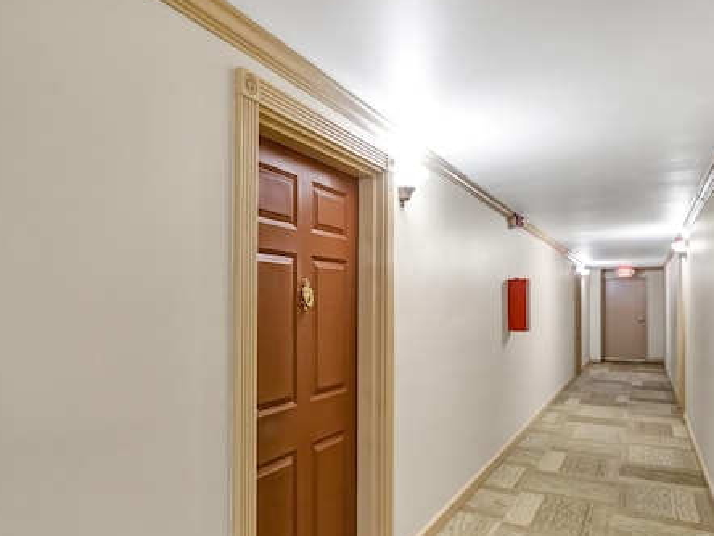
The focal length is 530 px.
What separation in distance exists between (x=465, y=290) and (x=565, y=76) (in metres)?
1.87

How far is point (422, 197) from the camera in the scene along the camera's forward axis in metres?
2.99

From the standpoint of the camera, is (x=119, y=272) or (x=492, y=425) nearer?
(x=119, y=272)

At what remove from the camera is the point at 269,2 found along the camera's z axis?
1560 millimetres

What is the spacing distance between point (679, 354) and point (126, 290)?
7.26 m

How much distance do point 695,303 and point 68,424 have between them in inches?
208

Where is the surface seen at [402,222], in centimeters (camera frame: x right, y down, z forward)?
(23, -22, 273)

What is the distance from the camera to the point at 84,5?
3.96 ft

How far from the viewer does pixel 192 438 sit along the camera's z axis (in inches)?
56.3

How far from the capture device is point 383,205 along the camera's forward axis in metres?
2.49

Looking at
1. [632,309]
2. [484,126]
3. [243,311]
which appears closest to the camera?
[243,311]

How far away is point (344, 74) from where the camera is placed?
203cm

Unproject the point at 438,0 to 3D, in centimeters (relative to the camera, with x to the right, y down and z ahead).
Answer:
(22, -75, 156)

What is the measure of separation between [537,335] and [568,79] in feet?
15.1

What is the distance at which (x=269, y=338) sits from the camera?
1.91 meters

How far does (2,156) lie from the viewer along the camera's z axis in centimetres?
102

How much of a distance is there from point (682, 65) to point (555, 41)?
562 mm

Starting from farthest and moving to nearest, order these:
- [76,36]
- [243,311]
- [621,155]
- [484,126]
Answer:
[621,155] → [484,126] → [243,311] → [76,36]

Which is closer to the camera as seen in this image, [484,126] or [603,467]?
[484,126]

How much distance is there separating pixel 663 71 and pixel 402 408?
5.92ft

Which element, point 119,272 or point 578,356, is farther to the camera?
point 578,356

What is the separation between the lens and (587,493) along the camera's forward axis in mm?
3848

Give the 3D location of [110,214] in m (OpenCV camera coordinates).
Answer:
(-0.59, -0.12, 1.24)
